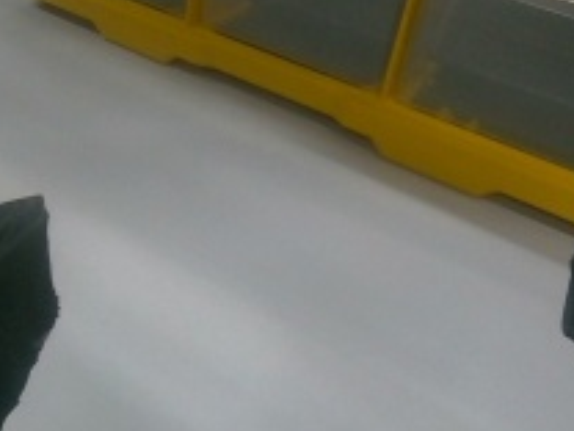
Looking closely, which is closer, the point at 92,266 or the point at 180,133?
the point at 92,266

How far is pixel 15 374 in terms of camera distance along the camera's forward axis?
7.9 cm

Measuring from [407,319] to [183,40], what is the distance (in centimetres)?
20.2

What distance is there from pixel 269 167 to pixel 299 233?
1.86 inches

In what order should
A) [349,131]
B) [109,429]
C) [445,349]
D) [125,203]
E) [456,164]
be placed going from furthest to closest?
[349,131], [456,164], [125,203], [445,349], [109,429]

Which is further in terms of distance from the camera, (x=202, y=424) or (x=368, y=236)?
(x=368, y=236)

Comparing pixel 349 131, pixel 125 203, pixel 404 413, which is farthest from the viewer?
pixel 349 131

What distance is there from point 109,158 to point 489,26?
7.00 inches

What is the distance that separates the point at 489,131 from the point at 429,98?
0.104 feet

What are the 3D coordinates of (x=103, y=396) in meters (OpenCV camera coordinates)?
(-0.057, 0.056, 0.183)

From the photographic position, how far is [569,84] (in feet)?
0.835

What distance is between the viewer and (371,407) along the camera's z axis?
0.195 meters

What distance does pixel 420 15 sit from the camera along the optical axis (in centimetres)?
26.9

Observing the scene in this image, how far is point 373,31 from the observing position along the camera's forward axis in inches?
11.24

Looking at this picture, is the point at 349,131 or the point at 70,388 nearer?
the point at 70,388

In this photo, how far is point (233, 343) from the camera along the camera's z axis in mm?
206

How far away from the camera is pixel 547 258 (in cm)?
26.4

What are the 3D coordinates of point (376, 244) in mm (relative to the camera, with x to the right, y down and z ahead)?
(37, 12, 255)

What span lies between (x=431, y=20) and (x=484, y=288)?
4.66 inches

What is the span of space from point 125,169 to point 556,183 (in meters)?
0.190

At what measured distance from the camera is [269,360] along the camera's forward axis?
203 millimetres

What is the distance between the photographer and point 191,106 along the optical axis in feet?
1.045

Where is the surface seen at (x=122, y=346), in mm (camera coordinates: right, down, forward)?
(-55, 43, 198)
